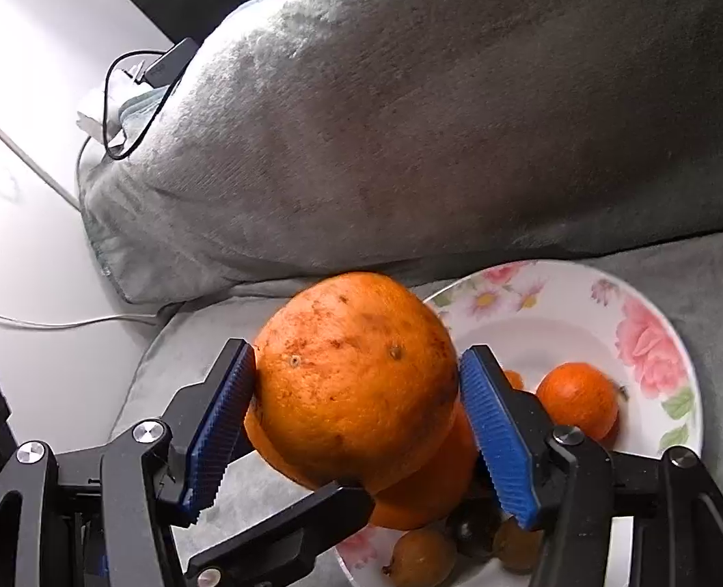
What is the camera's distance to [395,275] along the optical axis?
30.4 cm

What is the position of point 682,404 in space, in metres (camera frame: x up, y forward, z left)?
(-0.045, 0.118, -0.117)

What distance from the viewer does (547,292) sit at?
7.44 inches

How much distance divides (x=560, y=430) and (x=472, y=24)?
134mm

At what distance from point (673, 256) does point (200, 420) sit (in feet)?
0.714

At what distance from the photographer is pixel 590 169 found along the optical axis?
161 mm

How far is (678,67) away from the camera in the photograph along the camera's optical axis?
4.16 inches

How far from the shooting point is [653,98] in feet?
0.398

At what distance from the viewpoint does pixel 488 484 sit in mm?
164

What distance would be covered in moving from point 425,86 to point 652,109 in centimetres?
9.5

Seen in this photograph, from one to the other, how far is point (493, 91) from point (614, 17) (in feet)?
0.191

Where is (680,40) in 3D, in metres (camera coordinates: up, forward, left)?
(0.085, 0.097, -0.116)

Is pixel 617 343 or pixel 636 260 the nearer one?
pixel 617 343

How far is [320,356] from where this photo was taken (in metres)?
0.112

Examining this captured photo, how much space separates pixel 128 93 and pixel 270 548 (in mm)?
389

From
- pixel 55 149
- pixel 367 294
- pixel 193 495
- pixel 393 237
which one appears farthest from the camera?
pixel 55 149

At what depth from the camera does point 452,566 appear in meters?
0.139

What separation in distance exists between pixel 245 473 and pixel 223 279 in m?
0.215

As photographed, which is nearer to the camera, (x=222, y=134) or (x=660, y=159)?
(x=660, y=159)

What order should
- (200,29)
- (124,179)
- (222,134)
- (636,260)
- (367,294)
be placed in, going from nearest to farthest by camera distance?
(367,294)
(636,260)
(222,134)
(124,179)
(200,29)

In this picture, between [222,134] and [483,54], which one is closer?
[483,54]

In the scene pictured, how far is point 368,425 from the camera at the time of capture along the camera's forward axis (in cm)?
10.7

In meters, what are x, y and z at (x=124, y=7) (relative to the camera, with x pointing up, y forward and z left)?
(0.441, 0.474, 0.381)
